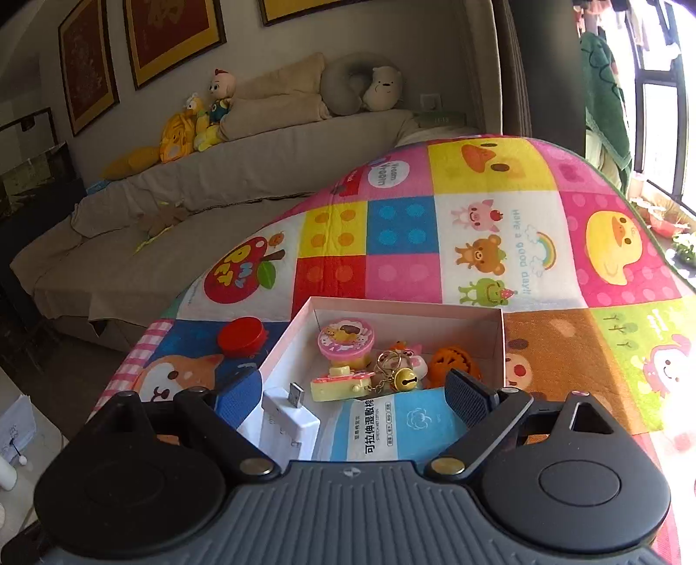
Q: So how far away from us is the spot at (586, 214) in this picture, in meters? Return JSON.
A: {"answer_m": 0.388}
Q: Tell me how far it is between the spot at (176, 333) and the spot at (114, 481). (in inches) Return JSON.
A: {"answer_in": 17.9}
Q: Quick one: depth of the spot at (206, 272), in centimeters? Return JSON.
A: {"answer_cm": 51.4}
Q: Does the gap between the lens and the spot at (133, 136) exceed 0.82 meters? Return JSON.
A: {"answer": true}
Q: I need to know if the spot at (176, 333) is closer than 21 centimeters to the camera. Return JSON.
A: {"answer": false}
